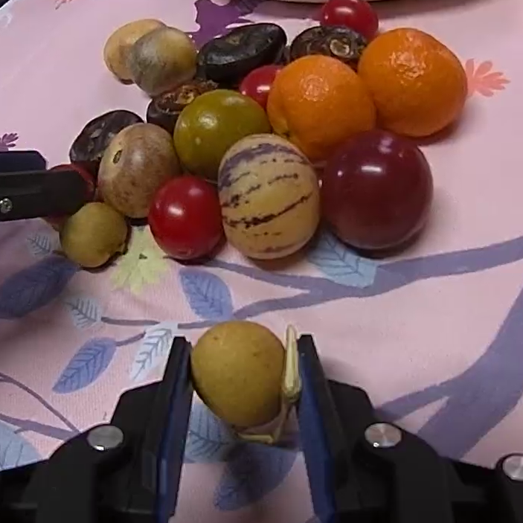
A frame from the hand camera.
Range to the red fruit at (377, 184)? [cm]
13.6 centimetres
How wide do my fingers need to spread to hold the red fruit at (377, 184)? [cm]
3.6 centimetres
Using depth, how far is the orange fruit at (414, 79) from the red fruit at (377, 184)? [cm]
5.4 centimetres
